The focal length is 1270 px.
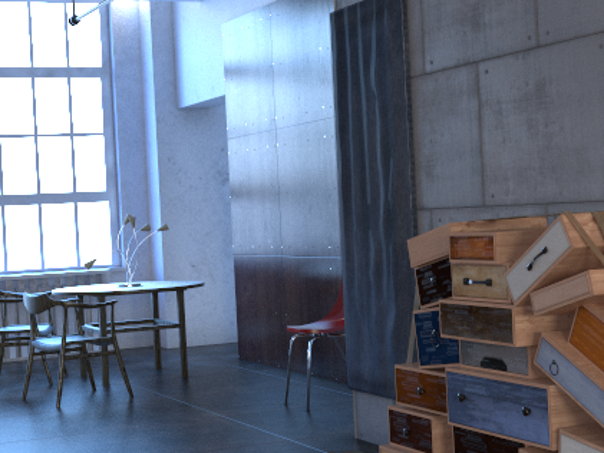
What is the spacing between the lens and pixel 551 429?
4446 mm

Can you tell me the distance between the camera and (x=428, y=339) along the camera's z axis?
5.31m

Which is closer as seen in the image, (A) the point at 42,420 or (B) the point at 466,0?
(B) the point at 466,0

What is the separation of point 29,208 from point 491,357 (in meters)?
9.04

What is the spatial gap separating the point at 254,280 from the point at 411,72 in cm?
507

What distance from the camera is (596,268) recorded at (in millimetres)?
4425

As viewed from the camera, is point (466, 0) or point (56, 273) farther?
point (56, 273)

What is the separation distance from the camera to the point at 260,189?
36.9 feet

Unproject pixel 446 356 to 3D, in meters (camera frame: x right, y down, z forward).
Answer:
(0.59, 0.53, 5.18)

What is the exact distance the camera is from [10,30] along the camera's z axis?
13.1 m

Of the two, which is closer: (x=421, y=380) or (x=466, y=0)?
(x=421, y=380)

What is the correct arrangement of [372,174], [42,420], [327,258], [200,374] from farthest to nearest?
[200,374], [327,258], [42,420], [372,174]

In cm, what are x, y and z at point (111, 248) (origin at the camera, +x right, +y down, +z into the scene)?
(-203, 24, 1349)

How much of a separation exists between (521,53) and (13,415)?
4.98 meters

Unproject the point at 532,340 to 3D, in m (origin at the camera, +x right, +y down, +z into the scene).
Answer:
(0.83, 0.41, 4.58)

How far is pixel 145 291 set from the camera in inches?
407

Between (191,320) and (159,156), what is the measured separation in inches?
68.7

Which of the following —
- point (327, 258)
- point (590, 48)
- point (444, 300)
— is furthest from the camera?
point (327, 258)

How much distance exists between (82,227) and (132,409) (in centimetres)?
461

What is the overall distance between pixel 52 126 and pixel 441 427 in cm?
874

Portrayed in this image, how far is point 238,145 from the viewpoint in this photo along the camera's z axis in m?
11.7

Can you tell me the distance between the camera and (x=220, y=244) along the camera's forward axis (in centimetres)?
1346

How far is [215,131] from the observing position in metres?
13.5
